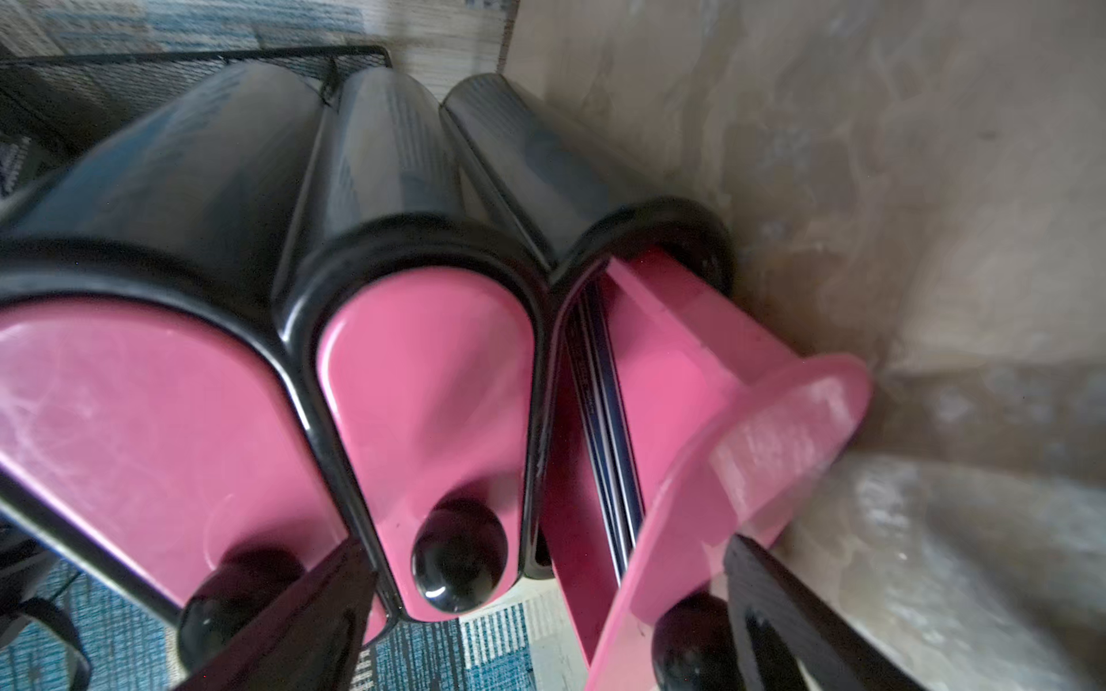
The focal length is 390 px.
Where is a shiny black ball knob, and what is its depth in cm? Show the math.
Location: (458, 555)
Endpoints: (412, 556), (506, 556)
Size in the image = 506 - 412 = 94 px
Physical size ≈ 2.7 cm
Depth = focal length × physical size / size in the image = 390 × 2.7 / 94 = 11.2 cm
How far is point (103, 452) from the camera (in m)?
0.082
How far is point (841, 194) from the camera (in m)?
0.090
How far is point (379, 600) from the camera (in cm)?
14.7
